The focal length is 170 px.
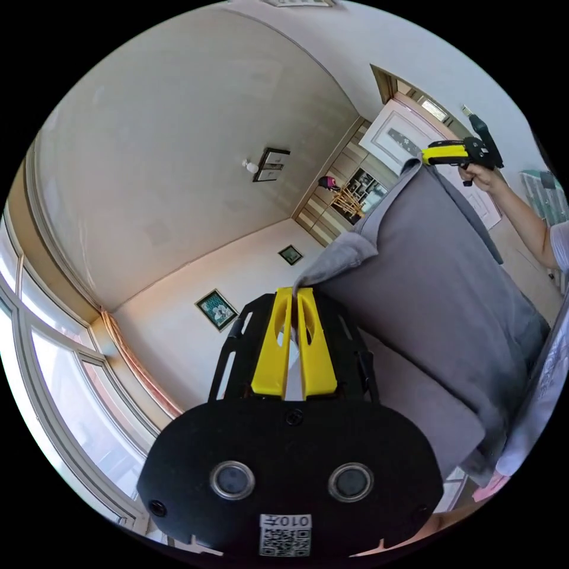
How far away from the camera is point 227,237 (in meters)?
3.057

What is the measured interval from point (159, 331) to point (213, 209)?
1985mm

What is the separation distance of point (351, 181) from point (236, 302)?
3781 mm

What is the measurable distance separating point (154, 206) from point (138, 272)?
1043 millimetres

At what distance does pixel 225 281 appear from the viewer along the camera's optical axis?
9.399ft

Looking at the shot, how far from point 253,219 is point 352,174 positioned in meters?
2.566

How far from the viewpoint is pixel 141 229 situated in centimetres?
139.1

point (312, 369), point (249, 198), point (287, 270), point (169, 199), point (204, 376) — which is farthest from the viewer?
point (287, 270)

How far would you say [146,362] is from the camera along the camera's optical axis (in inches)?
68.74

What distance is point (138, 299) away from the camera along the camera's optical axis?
2.035 meters

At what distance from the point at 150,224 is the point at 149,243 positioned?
0.294 m

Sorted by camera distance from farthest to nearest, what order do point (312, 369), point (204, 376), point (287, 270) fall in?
point (287, 270) > point (204, 376) > point (312, 369)

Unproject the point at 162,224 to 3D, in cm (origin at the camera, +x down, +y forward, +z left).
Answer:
(-79.8, 161.6, 152.0)

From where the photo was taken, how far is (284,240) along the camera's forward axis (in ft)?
13.071

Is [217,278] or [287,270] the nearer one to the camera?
[217,278]

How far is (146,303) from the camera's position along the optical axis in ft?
6.816

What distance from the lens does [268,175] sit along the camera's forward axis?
2322 mm

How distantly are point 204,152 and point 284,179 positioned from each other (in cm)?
187.3

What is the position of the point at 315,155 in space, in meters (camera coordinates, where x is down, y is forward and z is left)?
(-2.778, 2.752, -0.611)

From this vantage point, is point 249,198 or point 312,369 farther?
point 249,198

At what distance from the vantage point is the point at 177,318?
223.2 cm

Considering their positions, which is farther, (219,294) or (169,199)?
(219,294)

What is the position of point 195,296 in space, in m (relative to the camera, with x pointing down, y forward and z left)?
(0.107, 2.506, 1.493)
